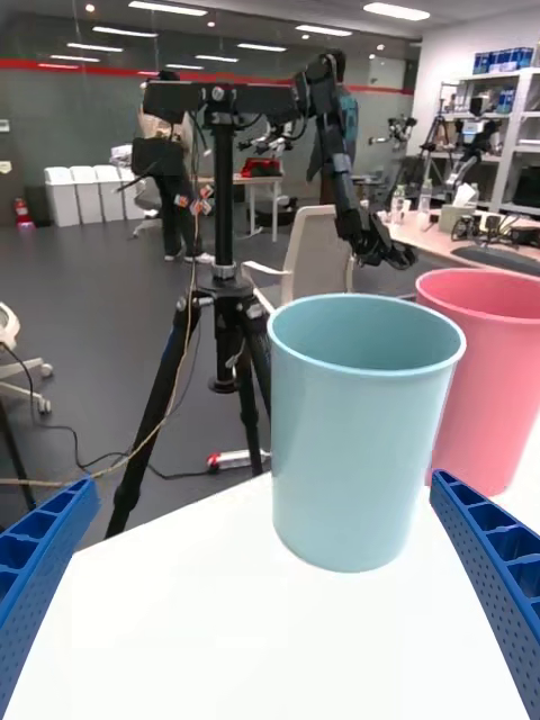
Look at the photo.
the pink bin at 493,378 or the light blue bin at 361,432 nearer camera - The light blue bin.
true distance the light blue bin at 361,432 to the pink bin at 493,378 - 0.18 m.
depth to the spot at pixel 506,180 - 6.48 m.
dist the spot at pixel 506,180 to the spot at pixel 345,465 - 7.57 m.
